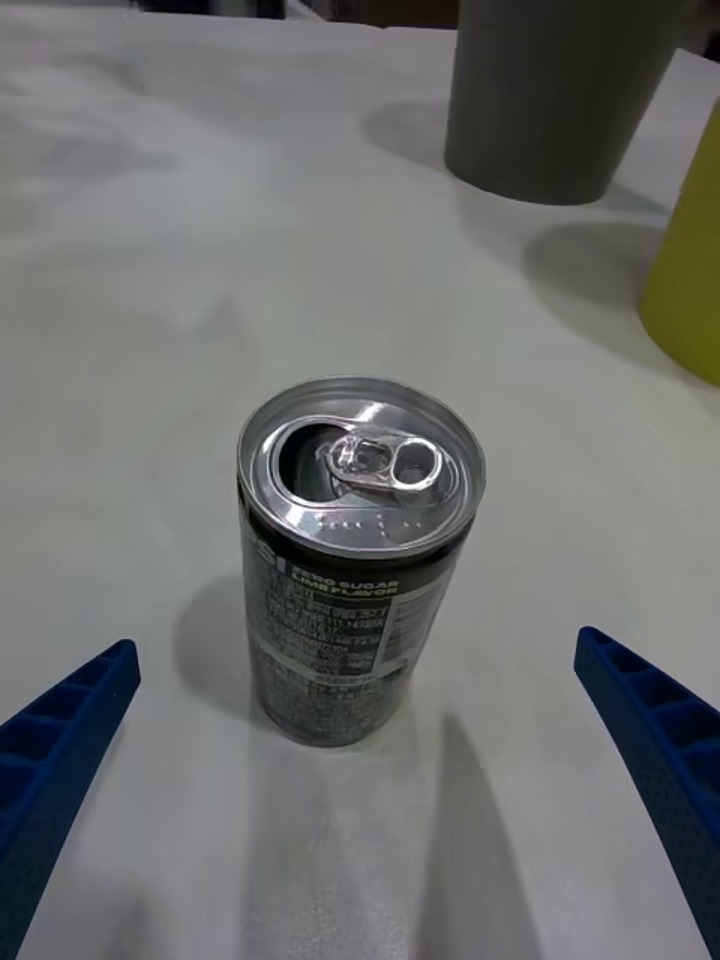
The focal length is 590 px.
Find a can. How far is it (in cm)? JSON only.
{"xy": [351, 525], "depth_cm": 11.3}
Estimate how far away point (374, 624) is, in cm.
12.5
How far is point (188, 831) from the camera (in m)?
0.161
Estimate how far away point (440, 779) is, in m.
0.179
